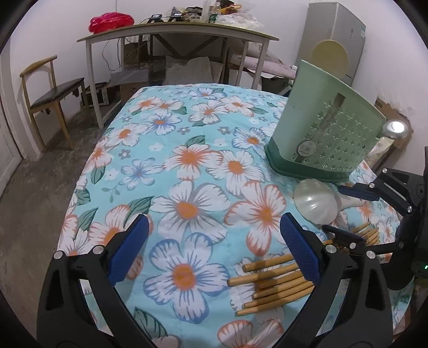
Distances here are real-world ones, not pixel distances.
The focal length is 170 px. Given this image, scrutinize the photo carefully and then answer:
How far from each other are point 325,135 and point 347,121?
3.5 centimetres

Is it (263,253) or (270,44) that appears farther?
(270,44)

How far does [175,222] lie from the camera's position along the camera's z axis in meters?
0.126

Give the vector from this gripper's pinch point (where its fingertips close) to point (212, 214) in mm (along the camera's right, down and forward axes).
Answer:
(-3, 4, 8)

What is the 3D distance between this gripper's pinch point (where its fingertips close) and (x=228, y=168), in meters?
0.061

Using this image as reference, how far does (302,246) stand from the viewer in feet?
0.251

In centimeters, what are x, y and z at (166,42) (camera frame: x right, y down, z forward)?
(-52.4, -136.9, 130.3)

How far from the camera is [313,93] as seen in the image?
0.131 m

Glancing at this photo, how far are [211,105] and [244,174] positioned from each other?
16.6cm

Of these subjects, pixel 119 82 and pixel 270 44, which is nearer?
pixel 119 82

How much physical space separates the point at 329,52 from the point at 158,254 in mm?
259

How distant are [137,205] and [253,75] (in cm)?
182.5

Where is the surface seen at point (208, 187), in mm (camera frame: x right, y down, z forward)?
(-6, 16, 155)

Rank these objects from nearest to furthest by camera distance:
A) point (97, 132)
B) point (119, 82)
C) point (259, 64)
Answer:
point (259, 64), point (119, 82), point (97, 132)

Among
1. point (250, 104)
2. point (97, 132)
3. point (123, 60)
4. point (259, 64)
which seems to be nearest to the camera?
point (250, 104)

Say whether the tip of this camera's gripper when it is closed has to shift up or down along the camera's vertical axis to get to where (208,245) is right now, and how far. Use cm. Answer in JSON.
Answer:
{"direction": "down", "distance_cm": 2.7}

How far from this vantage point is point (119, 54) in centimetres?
113.4

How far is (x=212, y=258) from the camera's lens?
11.7cm

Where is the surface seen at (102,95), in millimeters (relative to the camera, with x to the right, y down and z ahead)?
(-1115, -734, 1217)

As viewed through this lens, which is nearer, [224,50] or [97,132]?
[97,132]

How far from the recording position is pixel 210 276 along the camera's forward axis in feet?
0.349

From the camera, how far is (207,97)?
30.7 centimetres

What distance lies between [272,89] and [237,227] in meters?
2.091

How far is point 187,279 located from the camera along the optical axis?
102mm

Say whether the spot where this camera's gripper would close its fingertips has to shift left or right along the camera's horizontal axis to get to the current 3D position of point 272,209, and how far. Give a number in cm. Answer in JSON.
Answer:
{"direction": "right", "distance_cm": 5.8}

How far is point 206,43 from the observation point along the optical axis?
4.431 ft

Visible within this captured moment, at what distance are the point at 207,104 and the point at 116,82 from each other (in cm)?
104.7
